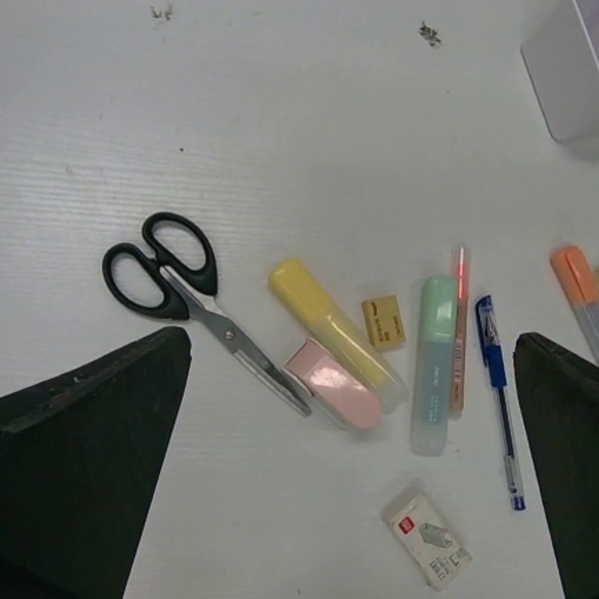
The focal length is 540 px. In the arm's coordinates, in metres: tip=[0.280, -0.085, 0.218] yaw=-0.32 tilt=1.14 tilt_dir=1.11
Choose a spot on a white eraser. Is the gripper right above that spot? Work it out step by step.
White eraser: pixel (425, 537)
Going straight down, the gripper lands at: (261, 378)
Error right in the picture ≈ 0.103 m
Error up in the picture ≈ -0.095 m
Picture right, in the arm's axes = (cos(yaw), sin(yaw)) = (cos(-0.32), sin(-0.32)) = (0.949, -0.315)
Picture up, in the arm's axes = (-sin(yaw), cos(yaw)) = (0.315, 0.949)
Move = error right × picture right + error up × picture up = 0.103 × (0.949, -0.315) + (-0.095) × (0.315, 0.949) = (0.068, -0.123) m
New position = tip + move = (0.280, -0.085) + (0.068, -0.123) = (0.348, -0.208) m
Length of the move = √(0.068² + (-0.123)²) = 0.141 m
Lined up (within 0.02 m)? 0.141 ≥ 0.02, so no
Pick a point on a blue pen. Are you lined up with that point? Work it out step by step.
Blue pen: pixel (498, 395)
Going straight down, the gripper lands at: (261, 378)
Error right in the picture ≈ 0.165 m
Error up in the picture ≈ -0.008 m
Picture right, in the arm's axes = (cos(yaw), sin(yaw)) = (cos(-0.32), sin(-0.32)) = (0.949, -0.315)
Picture up, in the arm's axes = (-sin(yaw), cos(yaw)) = (0.315, 0.949)
Move = error right × picture right + error up × picture up = 0.165 × (0.949, -0.315) + (-0.008) × (0.315, 0.949) = (0.154, -0.060) m
New position = tip + move = (0.280, -0.085) + (0.154, -0.060) = (0.434, -0.145) m
Length of the move = √(0.154² + (-0.060)²) = 0.165 m
Lined up (within 0.02 m)? 0.165 ≥ 0.02, so no
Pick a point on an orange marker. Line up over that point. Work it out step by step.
Orange marker: pixel (592, 312)
Going straight down, the gripper lands at: (261, 378)
Error right in the picture ≈ 0.239 m
Error up in the picture ≈ 0.053 m
Picture right, in the arm's axes = (cos(yaw), sin(yaw)) = (cos(-0.32), sin(-0.32)) = (0.949, -0.315)
Picture up, in the arm's axes = (-sin(yaw), cos(yaw)) = (0.315, 0.949)
Move = error right × picture right + error up × picture up = 0.239 × (0.949, -0.315) + 0.053 × (0.315, 0.949) = (0.244, -0.025) m
New position = tip + move = (0.280, -0.085) + (0.244, -0.025) = (0.524, -0.110) m
Length of the move = √(0.244² + (-0.025)²) = 0.245 m
Lined up before the move (within 0.02 m)? 0.245 ≥ 0.02, so no
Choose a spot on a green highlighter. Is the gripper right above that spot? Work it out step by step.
Green highlighter: pixel (435, 360)
Going straight down, the gripper lands at: (261, 378)
Error right in the picture ≈ 0.111 m
Error up in the picture ≈ 0.014 m
Picture right, in the arm's axes = (cos(yaw), sin(yaw)) = (cos(-0.32), sin(-0.32)) = (0.949, -0.315)
Picture up, in the arm's axes = (-sin(yaw), cos(yaw)) = (0.315, 0.949)
Move = error right × picture right + error up × picture up = 0.111 × (0.949, -0.315) + 0.014 × (0.315, 0.949) = (0.110, -0.022) m
New position = tip + move = (0.280, -0.085) + (0.110, -0.022) = (0.390, -0.107) m
Length of the move = √(0.110² + (-0.022)²) = 0.112 m
Lined up (within 0.02 m)? 0.112 ≥ 0.02, so no
